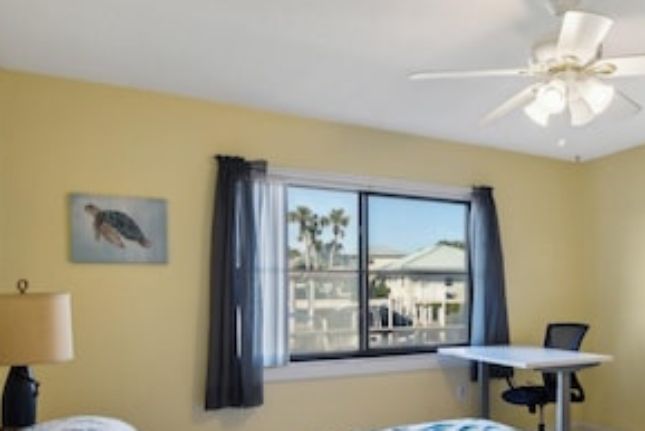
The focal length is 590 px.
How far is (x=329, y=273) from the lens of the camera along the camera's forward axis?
4.53m

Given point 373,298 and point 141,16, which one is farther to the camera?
point 373,298

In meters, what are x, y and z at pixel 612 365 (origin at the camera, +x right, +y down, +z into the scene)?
(2.59, 1.32, 4.70)

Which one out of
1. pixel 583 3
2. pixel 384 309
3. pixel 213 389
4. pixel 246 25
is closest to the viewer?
pixel 583 3

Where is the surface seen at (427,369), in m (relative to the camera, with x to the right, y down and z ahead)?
(0.84, 1.23, 4.52)

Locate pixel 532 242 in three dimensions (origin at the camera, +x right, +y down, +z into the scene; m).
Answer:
(1.88, 0.23, 5.00)

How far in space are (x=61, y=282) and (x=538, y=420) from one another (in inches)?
136

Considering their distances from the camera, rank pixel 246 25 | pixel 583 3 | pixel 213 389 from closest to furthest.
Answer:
pixel 583 3 < pixel 246 25 < pixel 213 389

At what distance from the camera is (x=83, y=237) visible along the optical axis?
3954 millimetres

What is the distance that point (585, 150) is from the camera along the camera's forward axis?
15.9ft

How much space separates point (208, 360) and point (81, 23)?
196 centimetres

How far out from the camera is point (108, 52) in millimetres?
3596

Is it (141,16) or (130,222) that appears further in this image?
(130,222)

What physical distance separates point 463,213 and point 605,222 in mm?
1327

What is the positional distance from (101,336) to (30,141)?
1.15 m

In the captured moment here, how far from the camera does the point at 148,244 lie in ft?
13.3

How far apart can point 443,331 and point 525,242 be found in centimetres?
111

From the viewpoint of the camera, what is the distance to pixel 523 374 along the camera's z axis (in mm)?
4592

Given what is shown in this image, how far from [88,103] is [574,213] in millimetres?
3854

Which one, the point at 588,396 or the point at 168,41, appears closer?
the point at 168,41

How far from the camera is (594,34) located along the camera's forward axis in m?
2.21

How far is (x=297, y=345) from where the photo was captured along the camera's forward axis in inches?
172

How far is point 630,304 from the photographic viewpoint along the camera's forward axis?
4.53m
